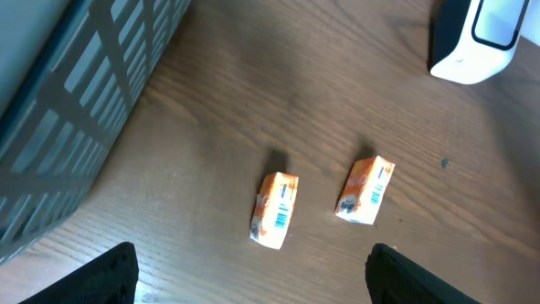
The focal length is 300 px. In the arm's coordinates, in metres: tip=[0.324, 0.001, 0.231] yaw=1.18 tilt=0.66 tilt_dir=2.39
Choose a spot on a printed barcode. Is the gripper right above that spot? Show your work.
Printed barcode: pixel (282, 210)
Spot straight below the gripper: (190, 218)
Error right in the picture ≈ 0.086 m
Error up in the picture ≈ 0.011 m
Picture right, in the arm's axes = (cos(yaw), sin(yaw)) = (cos(1.18), sin(1.18)) = (0.381, 0.925)
Picture up, in the arm's axes = (-sin(yaw), cos(yaw)) = (-0.925, 0.381)
Move = error right · picture right + error up · picture up = 0.086 · (0.381, 0.925) + 0.011 · (-0.925, 0.381) = (0.023, 0.084) m
New position = tip + move = (0.324, 0.001) + (0.023, 0.084) = (0.347, 0.085) m
Distance to move = √(0.023² + 0.084²) = 0.087 m
Lined up (within 0.02 m)? 0.087 ≥ 0.02, so no
